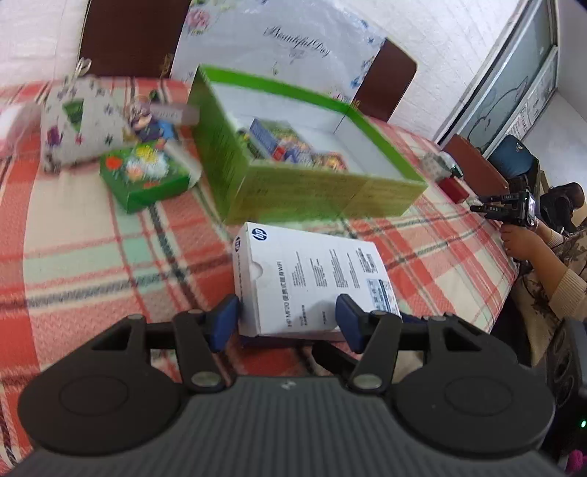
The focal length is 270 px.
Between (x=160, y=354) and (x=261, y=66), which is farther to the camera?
(x=261, y=66)

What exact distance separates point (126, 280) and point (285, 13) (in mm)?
518

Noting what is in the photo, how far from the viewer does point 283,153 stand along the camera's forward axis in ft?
1.032

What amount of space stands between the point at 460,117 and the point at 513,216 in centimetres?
81.3

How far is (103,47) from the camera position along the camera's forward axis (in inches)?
11.25

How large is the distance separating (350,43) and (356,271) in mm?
582

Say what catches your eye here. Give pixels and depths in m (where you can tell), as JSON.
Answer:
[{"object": "small green carton", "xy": [146, 176], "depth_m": 0.192}, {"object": "open green box", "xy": [304, 172], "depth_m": 0.213}, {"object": "seated person", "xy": [542, 257]}, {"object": "patterned fabric pouch", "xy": [76, 124], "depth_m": 0.174}, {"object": "small figurine", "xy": [146, 121], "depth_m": 0.240}]

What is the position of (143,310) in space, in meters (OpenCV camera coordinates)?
(-0.087, 0.046, 0.149)

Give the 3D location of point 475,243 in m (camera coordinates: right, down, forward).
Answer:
(0.400, 0.014, 0.476)

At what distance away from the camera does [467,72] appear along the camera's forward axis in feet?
2.690

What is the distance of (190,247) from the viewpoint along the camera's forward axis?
0.194m

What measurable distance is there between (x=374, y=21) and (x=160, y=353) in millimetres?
761

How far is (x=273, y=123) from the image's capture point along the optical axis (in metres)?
0.357

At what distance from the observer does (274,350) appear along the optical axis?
172 millimetres

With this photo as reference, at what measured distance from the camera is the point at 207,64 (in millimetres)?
413

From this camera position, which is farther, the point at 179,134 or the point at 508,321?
the point at 508,321

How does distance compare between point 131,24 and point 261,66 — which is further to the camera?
point 261,66

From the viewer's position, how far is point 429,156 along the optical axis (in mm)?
626
